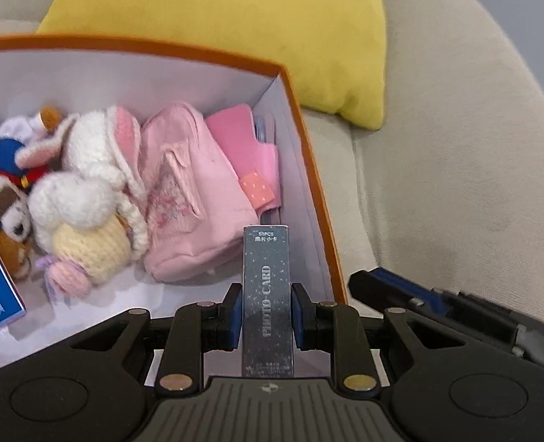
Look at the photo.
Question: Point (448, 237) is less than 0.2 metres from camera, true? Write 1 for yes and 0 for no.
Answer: 0

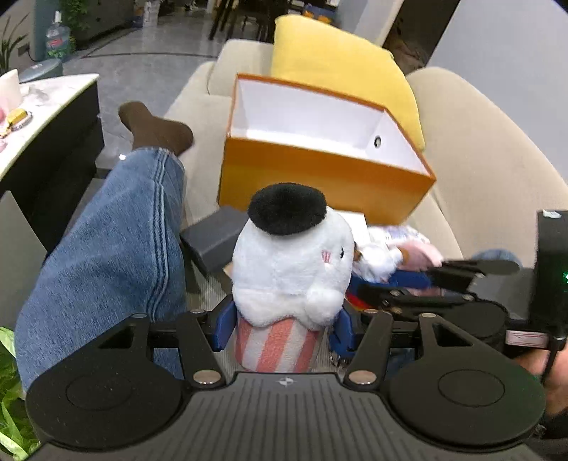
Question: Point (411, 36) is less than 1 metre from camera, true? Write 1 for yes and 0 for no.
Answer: 0

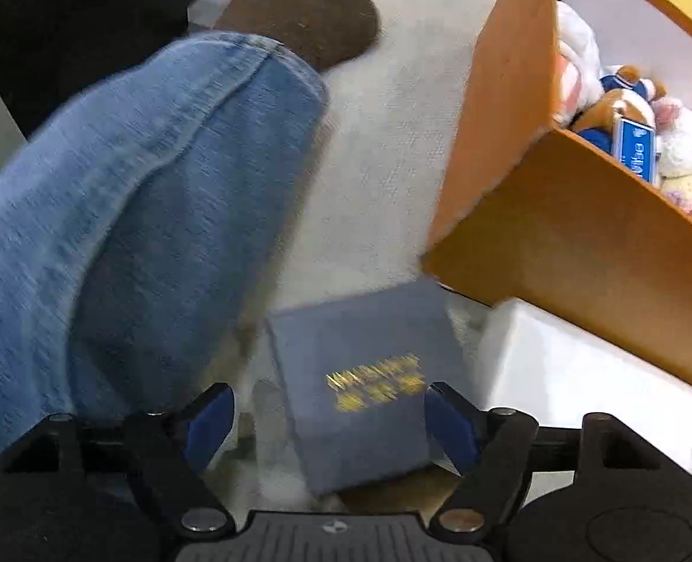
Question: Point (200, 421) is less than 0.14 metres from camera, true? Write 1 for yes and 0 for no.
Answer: 1

